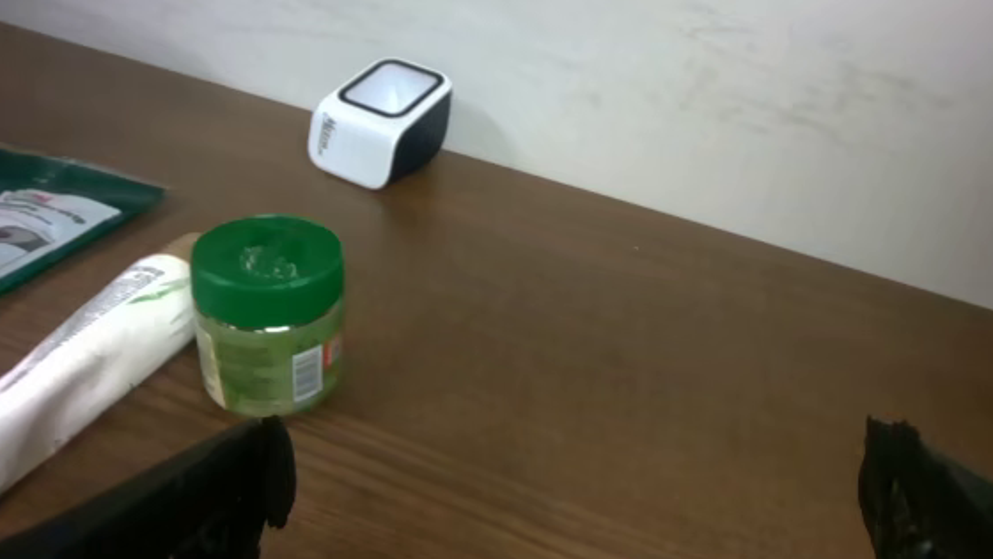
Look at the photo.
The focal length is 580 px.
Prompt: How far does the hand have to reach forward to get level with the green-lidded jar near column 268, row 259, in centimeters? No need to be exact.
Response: 17 cm.

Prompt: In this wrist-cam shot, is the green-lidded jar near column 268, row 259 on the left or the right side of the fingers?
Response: Left.

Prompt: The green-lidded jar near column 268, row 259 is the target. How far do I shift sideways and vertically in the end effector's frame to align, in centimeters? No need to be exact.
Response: 14 cm left, 5 cm down.

